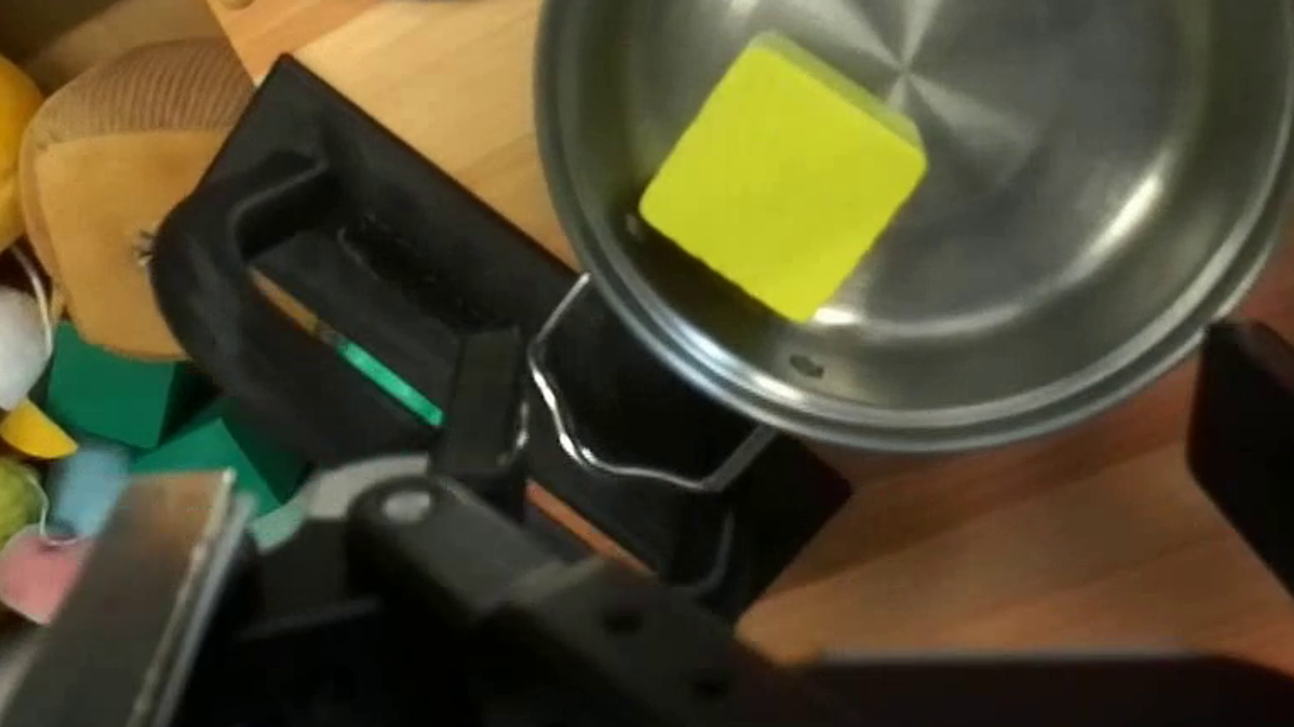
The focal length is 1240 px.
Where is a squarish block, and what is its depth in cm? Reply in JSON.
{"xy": [787, 183], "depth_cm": 19.0}
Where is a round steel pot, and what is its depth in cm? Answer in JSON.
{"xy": [1077, 63], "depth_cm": 20.1}
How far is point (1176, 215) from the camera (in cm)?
19.7
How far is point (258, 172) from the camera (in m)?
0.203
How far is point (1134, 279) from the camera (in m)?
0.199
